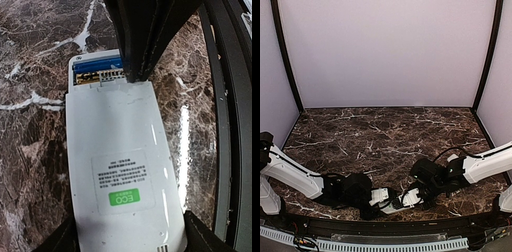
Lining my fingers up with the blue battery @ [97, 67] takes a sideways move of 2.3 cm to the left.
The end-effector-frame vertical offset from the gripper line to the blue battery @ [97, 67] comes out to 7.7 cm up.
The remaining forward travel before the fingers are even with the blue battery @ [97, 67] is 6.0 cm.
